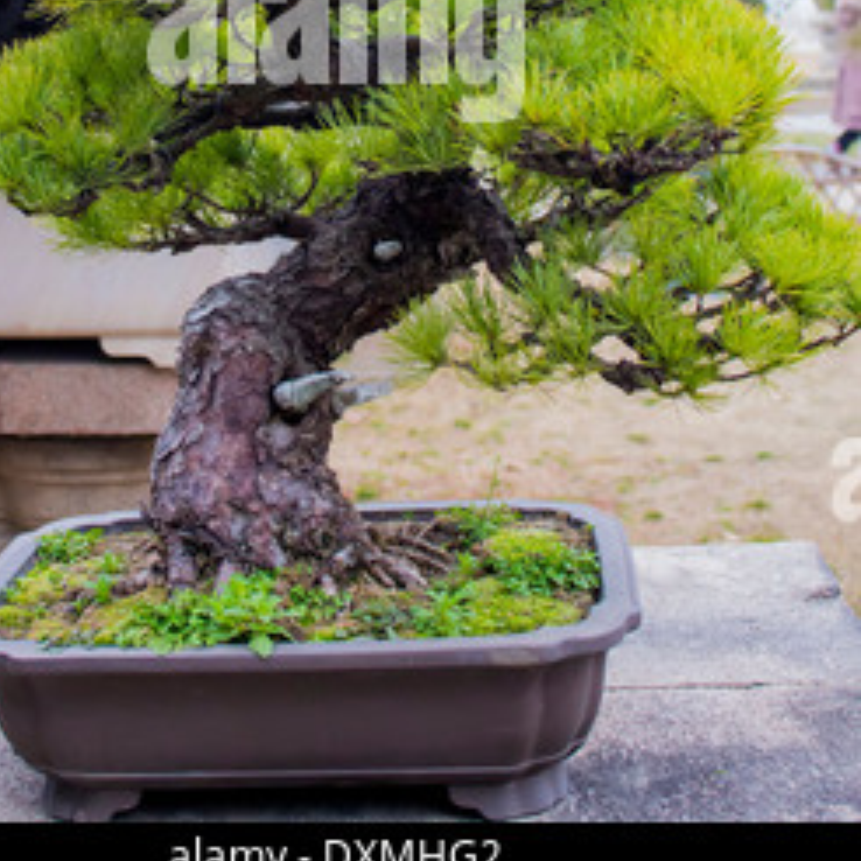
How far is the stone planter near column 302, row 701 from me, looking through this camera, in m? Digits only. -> 1.962
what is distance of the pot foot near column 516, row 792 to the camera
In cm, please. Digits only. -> 201.6
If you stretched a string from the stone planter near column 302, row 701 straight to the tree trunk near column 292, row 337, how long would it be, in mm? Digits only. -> 366
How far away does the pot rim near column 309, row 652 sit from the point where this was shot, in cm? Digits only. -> 193.5
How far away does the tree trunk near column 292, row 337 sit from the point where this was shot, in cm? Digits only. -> 221.5
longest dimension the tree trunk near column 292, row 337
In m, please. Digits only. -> 0.437
